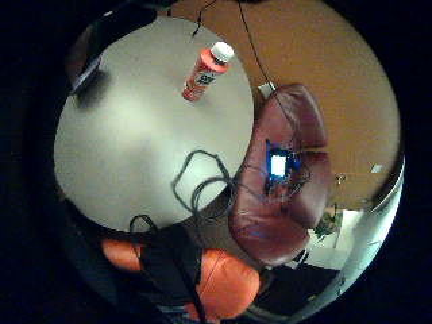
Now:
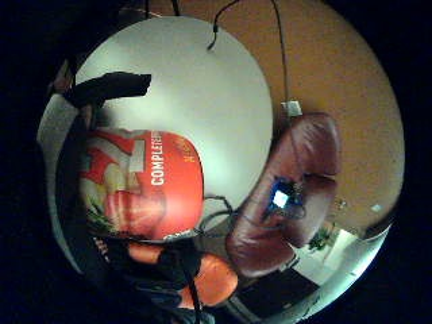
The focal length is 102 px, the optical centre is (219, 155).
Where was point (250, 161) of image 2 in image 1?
[238, 120]
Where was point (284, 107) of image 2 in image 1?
[260, 90]
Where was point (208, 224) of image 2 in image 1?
[202, 199]
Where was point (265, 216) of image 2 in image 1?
[267, 188]
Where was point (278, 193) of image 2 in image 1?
[274, 159]
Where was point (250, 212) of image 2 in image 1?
[250, 182]
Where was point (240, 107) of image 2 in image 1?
[222, 75]
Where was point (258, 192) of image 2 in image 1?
[253, 157]
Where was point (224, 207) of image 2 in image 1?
[219, 171]
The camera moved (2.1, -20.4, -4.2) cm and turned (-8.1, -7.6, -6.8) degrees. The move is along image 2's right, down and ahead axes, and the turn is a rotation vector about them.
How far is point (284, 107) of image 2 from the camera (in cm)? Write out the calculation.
Same point in image 1: (260, 90)
Lens distortion: too large to triangulate
Estimated depth ≈ 57.8 cm
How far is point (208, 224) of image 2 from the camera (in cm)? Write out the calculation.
Same point in image 1: (202, 199)
Lens distortion: too large to triangulate
Estimated depth ≈ 38.4 cm
